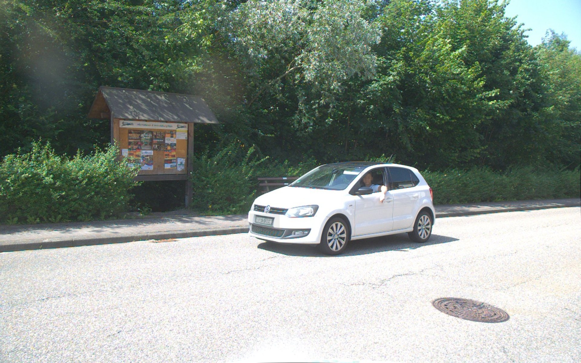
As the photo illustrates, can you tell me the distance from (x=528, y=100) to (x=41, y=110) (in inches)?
862

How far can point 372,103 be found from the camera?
1680cm

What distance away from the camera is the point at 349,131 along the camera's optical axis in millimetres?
18300

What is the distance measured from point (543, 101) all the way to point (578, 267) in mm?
19099

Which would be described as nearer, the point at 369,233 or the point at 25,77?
the point at 369,233

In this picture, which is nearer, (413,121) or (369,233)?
(369,233)

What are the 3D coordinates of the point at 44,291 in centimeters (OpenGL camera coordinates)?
(-262, -112, -510)

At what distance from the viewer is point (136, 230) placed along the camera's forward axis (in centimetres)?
868

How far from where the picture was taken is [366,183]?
8.51 meters

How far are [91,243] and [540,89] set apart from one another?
22.4m

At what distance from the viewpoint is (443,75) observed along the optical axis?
17256 millimetres

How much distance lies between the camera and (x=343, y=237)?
25.5 ft

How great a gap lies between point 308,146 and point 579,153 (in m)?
25.6

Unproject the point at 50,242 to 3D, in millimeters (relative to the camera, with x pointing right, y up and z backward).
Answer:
(-3713, -929, -7405)

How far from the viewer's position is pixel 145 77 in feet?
39.7

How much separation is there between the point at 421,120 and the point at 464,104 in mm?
2638

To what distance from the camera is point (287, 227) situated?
318 inches

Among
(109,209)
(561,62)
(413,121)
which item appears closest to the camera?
(109,209)

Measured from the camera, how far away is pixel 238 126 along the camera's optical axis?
14833 mm

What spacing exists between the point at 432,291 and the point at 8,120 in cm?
938

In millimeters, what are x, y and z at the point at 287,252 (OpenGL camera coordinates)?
(-132, -1106, -7722)

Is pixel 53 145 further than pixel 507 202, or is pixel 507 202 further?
pixel 507 202

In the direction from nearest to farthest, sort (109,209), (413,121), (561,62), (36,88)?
1. (109,209)
2. (36,88)
3. (413,121)
4. (561,62)
